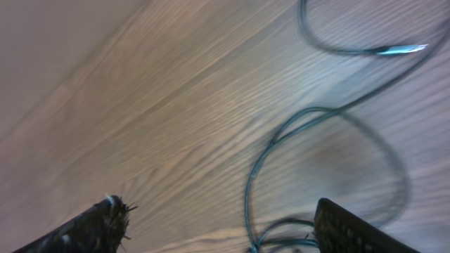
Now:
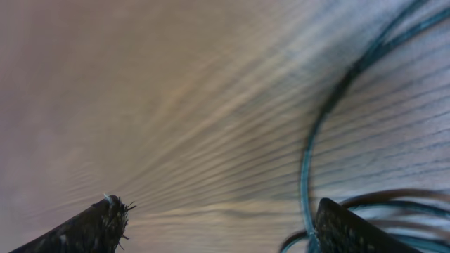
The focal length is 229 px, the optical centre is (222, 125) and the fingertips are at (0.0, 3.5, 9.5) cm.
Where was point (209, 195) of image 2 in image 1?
[193, 229]
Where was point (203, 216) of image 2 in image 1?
[190, 246]
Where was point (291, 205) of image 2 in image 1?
[241, 231]
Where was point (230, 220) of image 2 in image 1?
[207, 246]
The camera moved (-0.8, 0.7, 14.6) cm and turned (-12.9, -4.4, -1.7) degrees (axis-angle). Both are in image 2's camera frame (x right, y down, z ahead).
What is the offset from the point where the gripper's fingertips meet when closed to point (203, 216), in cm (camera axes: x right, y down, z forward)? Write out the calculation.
Match in image 1: (190, 246)
Lens distortion: small
Without the rotation = (190, 246) rotated by (12.9, 4.4, 1.7) degrees = (207, 185)
Parallax in y = 185 - 216 = -31 px
Pixels from centre = 185 - 125 = 60 px
Depth = (focal length * move down - pixels from centre * move ahead) / parallax = (229 * 0.7 - 60 * 14.6) / (-31) = (160.3 - 876) / (-31) = -715.7 / (-31) = 23.1 cm
Right of the camera = (x - centre x) * depth / focal length = (203 - 222) * 23.1 / 229 = -1.9 cm
Down from the camera = (y - centre y) * depth / focal length = (216 - 125) * 23.1 / 229 = 9.2 cm
From the fingertips = (right, down, depth) - fingertips = (-1.9, 9.2, 23.1) - (0.0, 3.5, 9.5) = (-1.9, 5.7, 13.6) cm
Would closing now pinch that exact spot? no
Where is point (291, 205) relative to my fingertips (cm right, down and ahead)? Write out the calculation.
Match in image 1: (241, 231)
Lens distortion: small
Without the rotation = (241, 231) rotated by (12.9, 4.4, 1.7) degrees = (255, 175)
Parallax in x = 255 - 291 = -36 px
Pixels from centre = 255 - 222 = 33 px
Depth = (focal length * move right - pixels from centre * move ahead) / parallax = (229 * (-0.8) - 33 * 14.6) / (-36) = (-183.2 - 481.8) / (-36) = -665 / (-36) = 18.5 cm
Right of the camera = (x - centre x) * depth / focal length = (291 - 222) * 18.5 / 229 = 5.6 cm
Down from the camera = (y - centre y) * depth / focal length = (205 - 125) * 18.5 / 229 = 6.5 cm
From the fingertips = (right, down, depth) - fingertips = (5.6, 6.5, 18.5) - (0.0, 3.5, 9.5) = (5.6, 3.0, 9.0) cm
Would closing now pinch that exact spot? no
